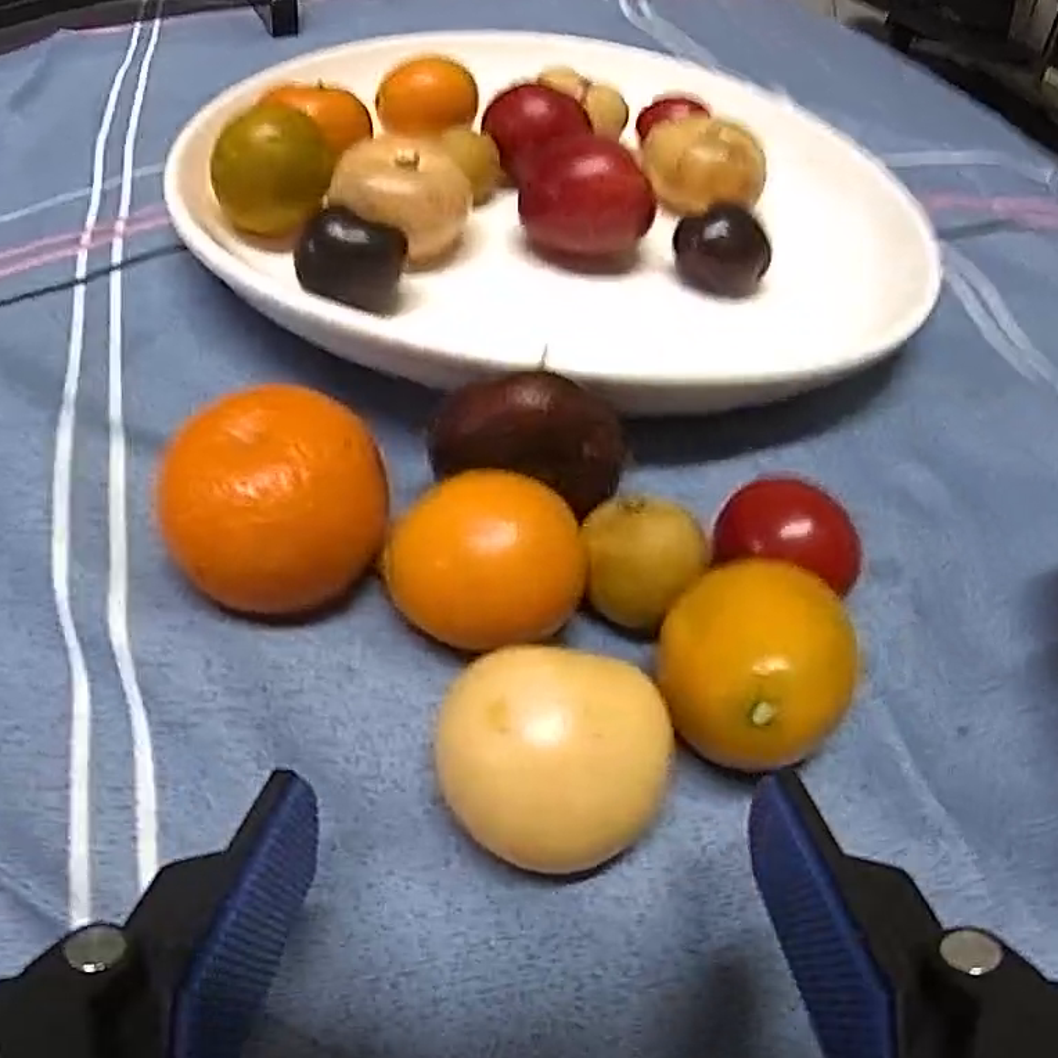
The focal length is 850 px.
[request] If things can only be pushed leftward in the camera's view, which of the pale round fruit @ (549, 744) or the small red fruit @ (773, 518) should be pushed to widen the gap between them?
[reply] The pale round fruit
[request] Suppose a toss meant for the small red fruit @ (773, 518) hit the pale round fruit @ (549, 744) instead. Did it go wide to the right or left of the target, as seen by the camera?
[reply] Left
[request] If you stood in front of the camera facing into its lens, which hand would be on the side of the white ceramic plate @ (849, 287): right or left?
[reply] Left
